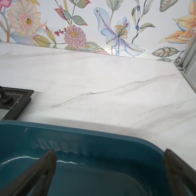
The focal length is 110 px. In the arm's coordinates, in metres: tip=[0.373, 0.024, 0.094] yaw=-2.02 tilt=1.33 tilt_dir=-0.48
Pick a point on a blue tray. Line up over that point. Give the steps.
Blue tray: pixel (7, 144)
Where the gripper would land: (102, 181)
Gap right in the image ~ -0.128 m
Gap up in the image ~ 0.031 m
Image right, in the arm's axes = (cos(yaw), sin(yaw)) = (cos(-2.02), sin(-2.02)) = (-0.434, -0.901)
Image up, in the arm's axes = (-sin(yaw), cos(yaw)) = (0.901, -0.434)
Move = gap right * image right + gap up * image up = -0.128 * (-0.434, -0.901) + 0.031 * (0.901, -0.434) = (0.083, 0.102) m
Goal = tip + move = (0.373, 0.024) + (0.083, 0.102) = (0.456, 0.126) m
Length of the move = sqrt(0.083**2 + 0.102**2) = 0.132 m
Lined up already (within 0.02 m)? 0.132 >= 0.02, so no
